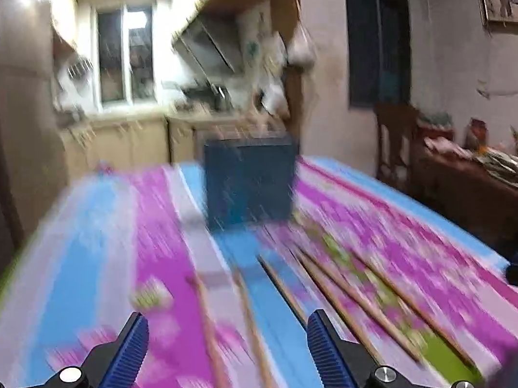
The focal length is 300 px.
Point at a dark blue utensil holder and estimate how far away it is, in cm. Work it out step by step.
Location: (249, 180)
Edge pixels: (204, 186), (294, 180)
Apparent span = √((294 - 204)² + (186 - 180)²) = 90 px
Physical span ≈ 13.5 cm
Distance = focal length · physical span / apparent span = 300 · 13.5 / 90 = 45.0 cm
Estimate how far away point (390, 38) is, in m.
1.649
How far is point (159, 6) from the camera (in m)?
2.736
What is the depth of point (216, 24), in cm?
198.1
